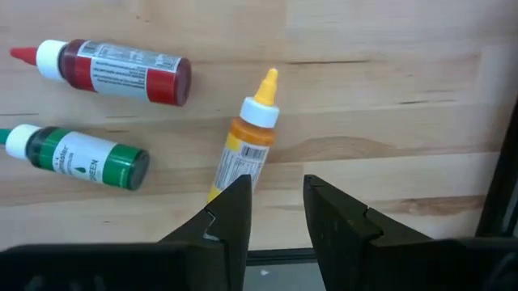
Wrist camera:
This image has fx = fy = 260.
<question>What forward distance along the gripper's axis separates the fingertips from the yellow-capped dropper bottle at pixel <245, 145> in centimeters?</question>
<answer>8.0</answer>
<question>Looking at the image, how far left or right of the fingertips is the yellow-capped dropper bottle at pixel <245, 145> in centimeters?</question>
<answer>1.9 left</answer>
